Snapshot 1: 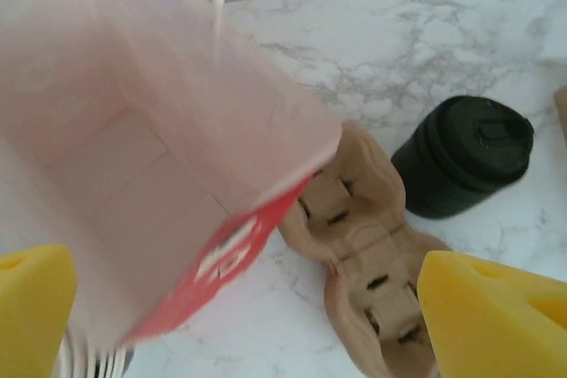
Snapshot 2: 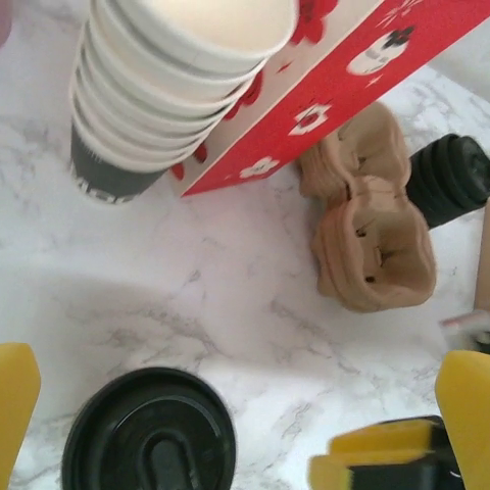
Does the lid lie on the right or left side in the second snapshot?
Left.
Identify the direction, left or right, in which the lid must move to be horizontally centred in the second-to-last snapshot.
Left.
